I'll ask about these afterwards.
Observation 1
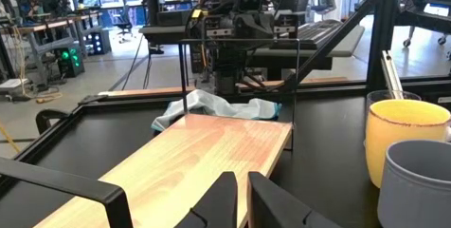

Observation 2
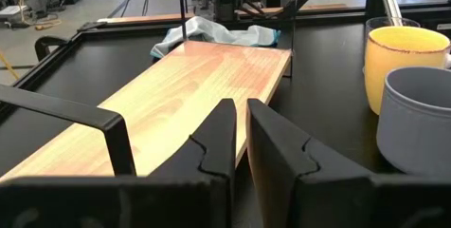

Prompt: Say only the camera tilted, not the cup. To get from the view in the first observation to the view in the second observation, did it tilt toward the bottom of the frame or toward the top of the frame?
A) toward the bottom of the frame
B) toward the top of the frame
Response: A)

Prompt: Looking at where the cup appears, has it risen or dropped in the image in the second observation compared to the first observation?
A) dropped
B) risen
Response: B)

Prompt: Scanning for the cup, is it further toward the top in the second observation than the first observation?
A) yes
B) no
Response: A)

